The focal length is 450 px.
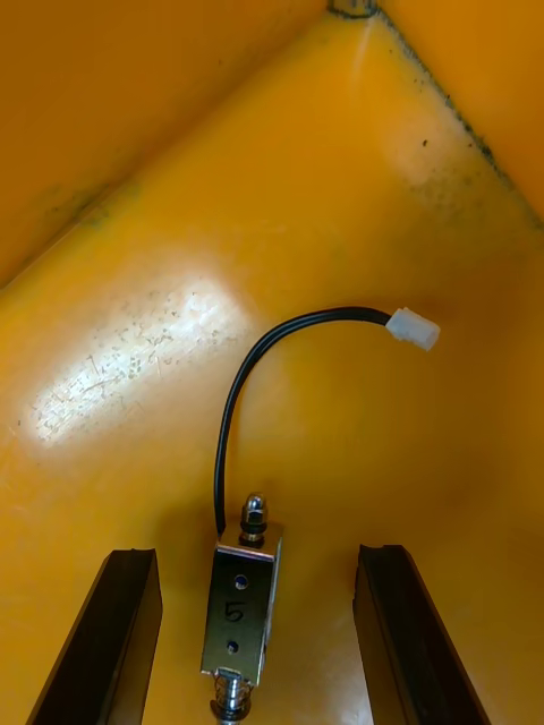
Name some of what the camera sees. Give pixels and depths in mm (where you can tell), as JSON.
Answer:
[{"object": "white plug", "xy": [411, 331], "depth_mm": 86}, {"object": "thin black cable", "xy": [237, 384]}]

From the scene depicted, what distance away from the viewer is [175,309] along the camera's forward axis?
10.7 cm

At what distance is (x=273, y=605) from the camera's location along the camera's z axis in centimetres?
11.0

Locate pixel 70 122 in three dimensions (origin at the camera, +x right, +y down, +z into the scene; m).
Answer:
(-0.035, -0.042, 0.080)

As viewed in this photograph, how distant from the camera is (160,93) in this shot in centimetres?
8.8

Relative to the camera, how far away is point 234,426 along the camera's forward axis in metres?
0.108

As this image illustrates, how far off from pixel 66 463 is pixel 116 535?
0.022 metres

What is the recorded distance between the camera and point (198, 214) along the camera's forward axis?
0.342ft

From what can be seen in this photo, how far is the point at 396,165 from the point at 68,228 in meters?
0.078

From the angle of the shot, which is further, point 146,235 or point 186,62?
point 146,235

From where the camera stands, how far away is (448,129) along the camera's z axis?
98 mm

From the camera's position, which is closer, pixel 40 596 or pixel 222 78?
pixel 222 78

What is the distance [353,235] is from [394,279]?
0.014 m

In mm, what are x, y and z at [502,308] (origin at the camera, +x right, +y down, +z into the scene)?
(54, -10, 100)

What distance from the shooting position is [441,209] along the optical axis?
0.325 feet

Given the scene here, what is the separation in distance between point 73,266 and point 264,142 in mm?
54

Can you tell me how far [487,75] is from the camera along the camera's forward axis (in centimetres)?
8.4
